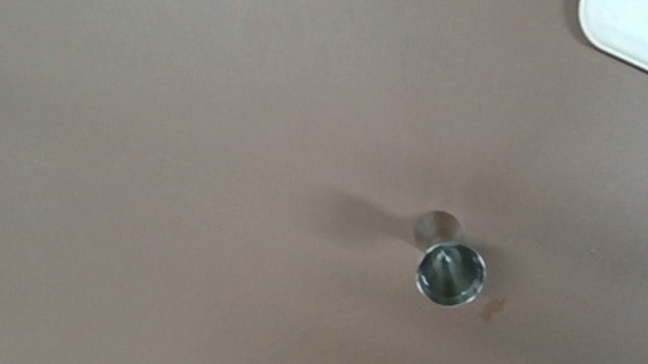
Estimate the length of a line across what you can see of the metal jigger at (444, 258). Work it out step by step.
Physical size ≈ 4.1 cm
Endpoints: (422, 259), (482, 257)
Size in pixels = √((482 − 422)² + (259 − 257)²) = 60 px
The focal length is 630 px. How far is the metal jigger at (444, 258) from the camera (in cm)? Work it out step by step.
Distance from the camera = focal length × physical size / size in pixels = 630 × 4.1 / 60 = 43.0 cm
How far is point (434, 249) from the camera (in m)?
0.431
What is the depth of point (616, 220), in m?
0.541
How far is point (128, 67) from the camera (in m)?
0.507
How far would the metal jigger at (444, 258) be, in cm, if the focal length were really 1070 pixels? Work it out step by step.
Distance from the camera = focal length × physical size / size in pixels = 1070 × 4.1 / 60 = 73.1 cm
